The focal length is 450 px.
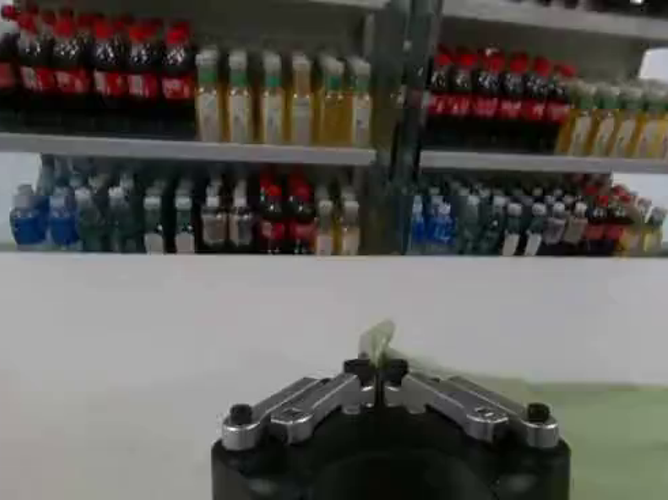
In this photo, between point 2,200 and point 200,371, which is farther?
point 2,200

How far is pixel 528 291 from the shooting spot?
0.428 meters

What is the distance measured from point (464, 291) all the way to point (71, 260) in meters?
0.361

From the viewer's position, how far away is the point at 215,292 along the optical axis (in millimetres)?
383

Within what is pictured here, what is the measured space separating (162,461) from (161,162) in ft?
3.905

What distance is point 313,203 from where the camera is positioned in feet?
4.009

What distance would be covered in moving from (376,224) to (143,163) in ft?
2.220

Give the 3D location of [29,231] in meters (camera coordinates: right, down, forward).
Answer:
(-0.725, -0.044, 1.085)

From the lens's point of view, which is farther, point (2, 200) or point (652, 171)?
point (2, 200)

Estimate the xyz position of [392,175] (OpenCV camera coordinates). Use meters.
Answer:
(0.143, -0.180, 1.091)

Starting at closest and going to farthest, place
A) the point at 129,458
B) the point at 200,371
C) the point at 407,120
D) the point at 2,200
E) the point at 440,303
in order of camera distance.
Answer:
the point at 129,458 < the point at 200,371 < the point at 440,303 < the point at 407,120 < the point at 2,200

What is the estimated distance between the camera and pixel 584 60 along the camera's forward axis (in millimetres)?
1474

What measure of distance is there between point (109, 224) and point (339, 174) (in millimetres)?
631

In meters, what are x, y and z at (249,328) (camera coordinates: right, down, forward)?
(-0.064, 0.059, 0.343)

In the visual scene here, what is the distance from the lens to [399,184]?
3.575 ft

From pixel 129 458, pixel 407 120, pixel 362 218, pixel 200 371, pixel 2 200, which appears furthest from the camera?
pixel 2 200

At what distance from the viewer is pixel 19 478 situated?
22.2 centimetres

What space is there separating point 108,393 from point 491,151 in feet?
3.702

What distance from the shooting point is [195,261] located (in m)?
0.428

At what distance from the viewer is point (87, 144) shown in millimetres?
1013

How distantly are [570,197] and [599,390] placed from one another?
48.25 inches

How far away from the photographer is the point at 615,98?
1203mm
